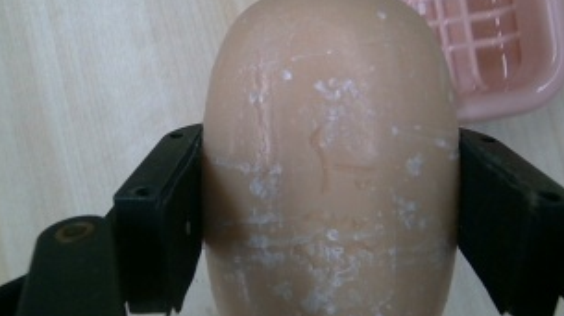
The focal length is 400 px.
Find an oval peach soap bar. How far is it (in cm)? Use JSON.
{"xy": [331, 135], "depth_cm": 7.0}
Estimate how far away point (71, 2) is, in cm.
16.6
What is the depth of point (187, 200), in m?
0.076
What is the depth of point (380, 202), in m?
0.070
